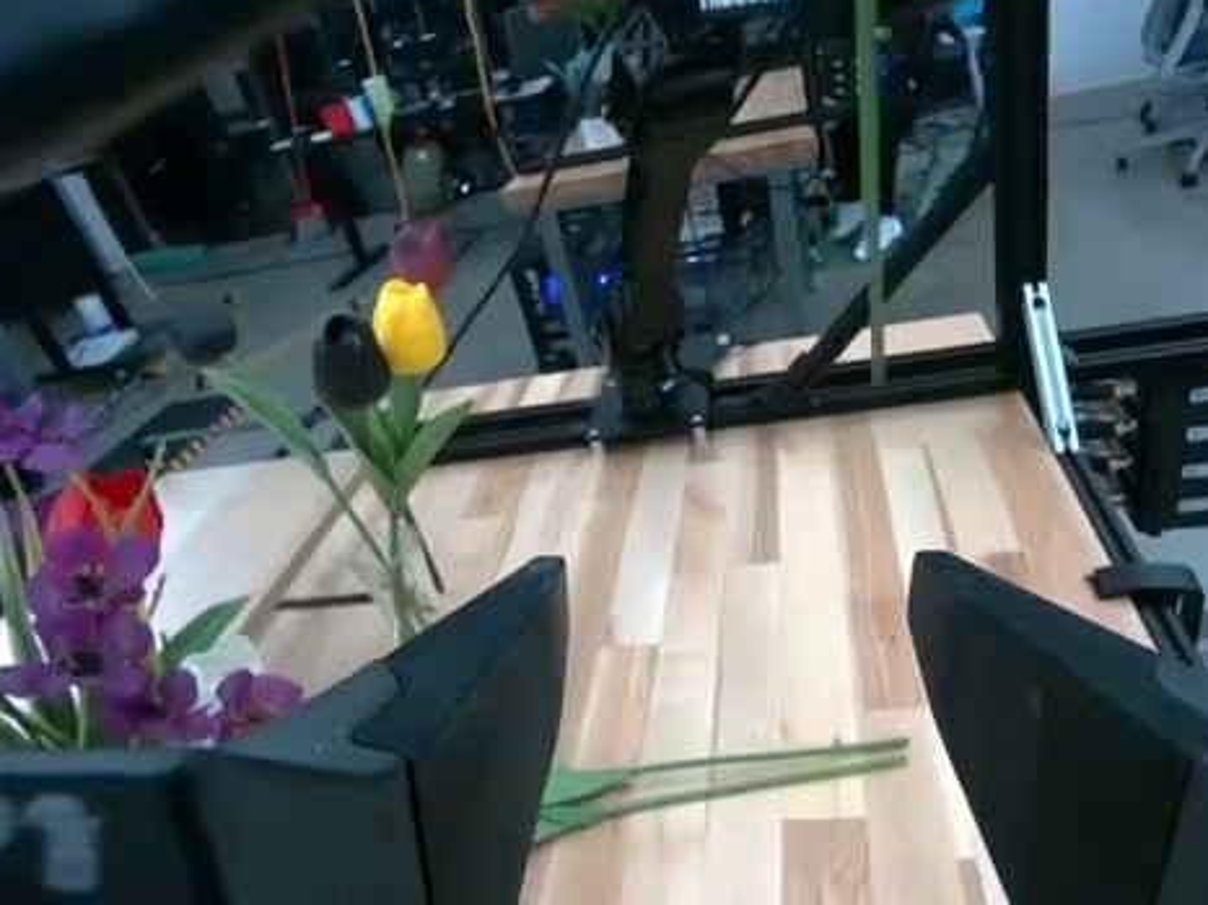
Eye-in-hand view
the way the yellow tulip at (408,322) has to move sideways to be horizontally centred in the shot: right.
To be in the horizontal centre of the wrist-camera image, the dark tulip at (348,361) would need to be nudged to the right.
